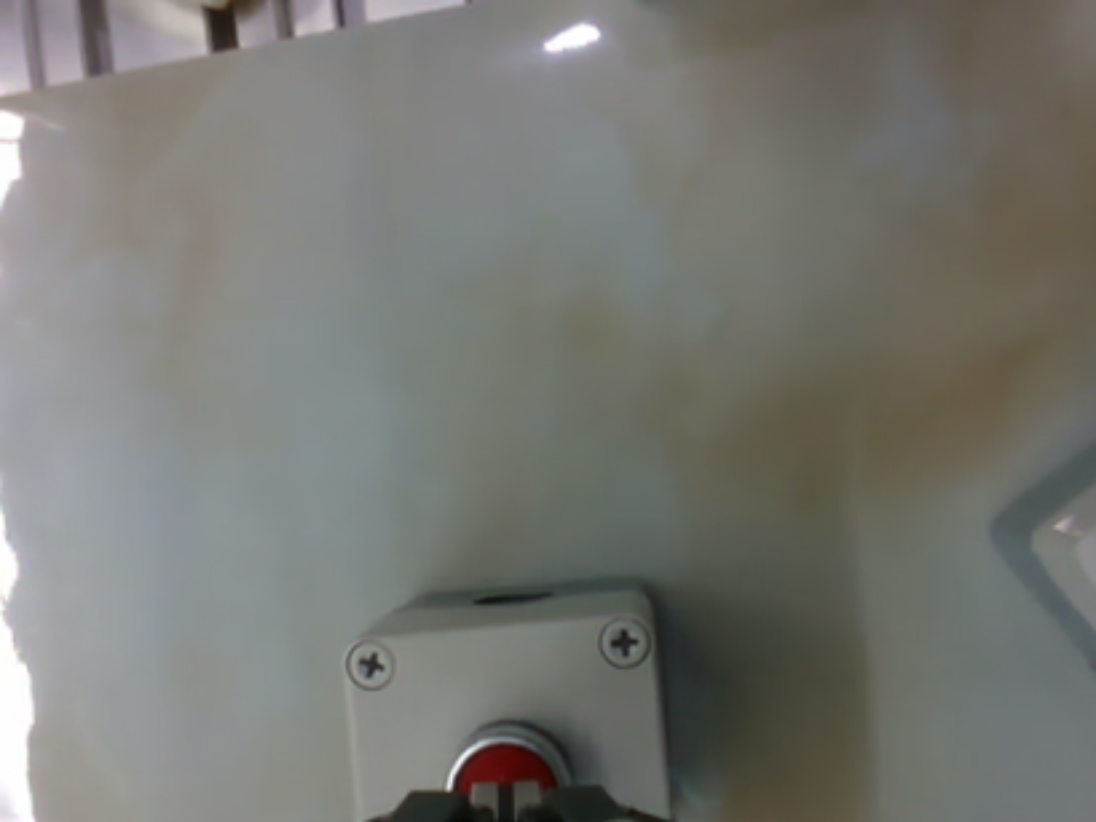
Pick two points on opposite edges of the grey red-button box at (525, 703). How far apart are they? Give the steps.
Actual span ≈ 7.2 cm
Opposite edges: (348, 713), (663, 697)
Span in pixels = √((663 - 348)² + (713 - 697)²) = 315 px
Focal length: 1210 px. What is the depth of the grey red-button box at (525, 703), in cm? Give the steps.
Depth = focal length · actual span / span in pixels = 1210 · 7.2 / 315 = 27.7 cm
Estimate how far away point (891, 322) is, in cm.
34.9
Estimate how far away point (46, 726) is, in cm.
37.4
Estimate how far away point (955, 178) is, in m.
0.347
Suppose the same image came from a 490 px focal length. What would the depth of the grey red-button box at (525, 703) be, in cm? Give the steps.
Depth = focal length · actual span / span in pixels = 490 · 7.2 / 315 = 11.2 cm
